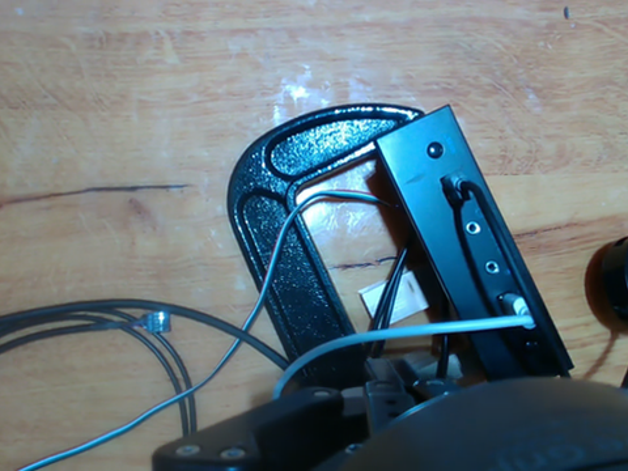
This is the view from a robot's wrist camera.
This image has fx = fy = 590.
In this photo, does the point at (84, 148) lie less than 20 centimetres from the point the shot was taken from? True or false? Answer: false
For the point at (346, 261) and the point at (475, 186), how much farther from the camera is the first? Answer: 8 centimetres
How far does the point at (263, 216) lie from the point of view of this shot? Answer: 38 centimetres
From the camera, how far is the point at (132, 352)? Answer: 39 centimetres
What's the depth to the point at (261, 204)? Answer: 38 centimetres
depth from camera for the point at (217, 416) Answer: 39 centimetres
